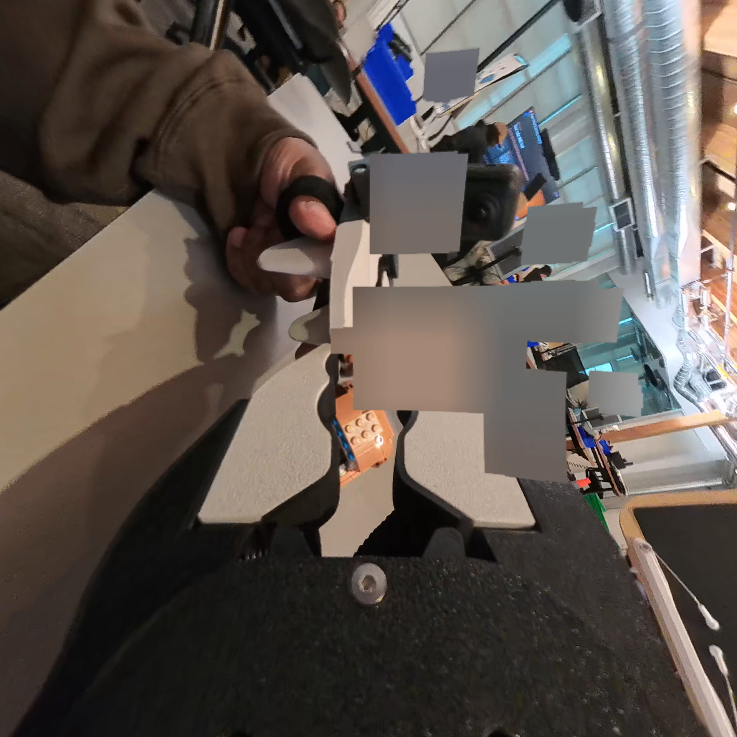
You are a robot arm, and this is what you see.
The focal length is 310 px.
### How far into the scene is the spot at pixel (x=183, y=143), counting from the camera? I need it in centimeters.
18.1 centimeters from the camera.

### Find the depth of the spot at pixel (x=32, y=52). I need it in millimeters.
The camera is 153 millimeters from the spot at pixel (x=32, y=52).

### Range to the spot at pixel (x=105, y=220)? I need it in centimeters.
Around 94.0 centimeters.

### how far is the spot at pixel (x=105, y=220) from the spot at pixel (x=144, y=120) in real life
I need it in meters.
Around 1.067 meters.

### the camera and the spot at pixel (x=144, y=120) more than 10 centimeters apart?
Yes

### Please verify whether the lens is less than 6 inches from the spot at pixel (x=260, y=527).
Yes

